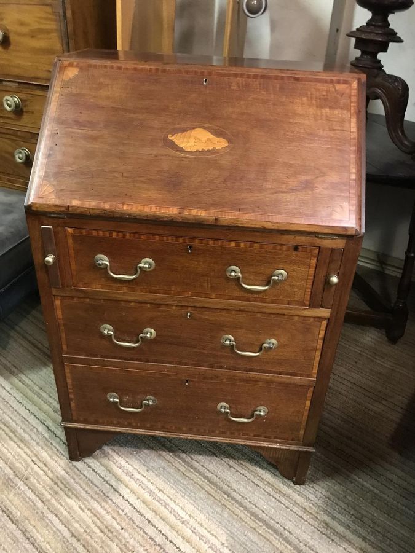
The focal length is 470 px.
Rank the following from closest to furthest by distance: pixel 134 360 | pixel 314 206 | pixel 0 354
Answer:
pixel 314 206
pixel 134 360
pixel 0 354

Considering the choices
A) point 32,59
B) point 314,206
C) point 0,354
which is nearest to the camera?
point 314,206

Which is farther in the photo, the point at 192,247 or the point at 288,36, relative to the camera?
the point at 288,36

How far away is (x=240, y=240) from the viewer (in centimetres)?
90

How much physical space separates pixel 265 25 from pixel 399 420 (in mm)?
1542

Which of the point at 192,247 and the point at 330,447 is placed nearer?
the point at 192,247

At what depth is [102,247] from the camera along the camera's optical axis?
0.94 m

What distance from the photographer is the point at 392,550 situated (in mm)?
1140

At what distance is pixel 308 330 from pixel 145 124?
55 cm

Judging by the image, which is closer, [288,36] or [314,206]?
[314,206]

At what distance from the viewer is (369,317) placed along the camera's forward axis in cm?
180

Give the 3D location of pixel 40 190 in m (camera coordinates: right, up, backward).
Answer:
(-0.32, 0.16, -0.90)

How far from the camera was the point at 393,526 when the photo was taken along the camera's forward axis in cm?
119

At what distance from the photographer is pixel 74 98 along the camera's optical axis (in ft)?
3.18

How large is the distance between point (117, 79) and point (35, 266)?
0.43m

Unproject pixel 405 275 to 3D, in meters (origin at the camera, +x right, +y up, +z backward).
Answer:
(0.72, 0.00, -1.70)

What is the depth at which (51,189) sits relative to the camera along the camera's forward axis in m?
0.90

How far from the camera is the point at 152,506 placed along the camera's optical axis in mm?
1215

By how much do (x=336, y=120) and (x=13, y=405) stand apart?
125 centimetres

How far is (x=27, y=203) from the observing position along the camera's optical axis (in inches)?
34.9

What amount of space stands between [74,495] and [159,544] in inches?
10.3

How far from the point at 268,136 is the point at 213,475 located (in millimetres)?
911

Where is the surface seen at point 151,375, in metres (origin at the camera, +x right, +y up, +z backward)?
(-0.13, -0.24, -1.13)
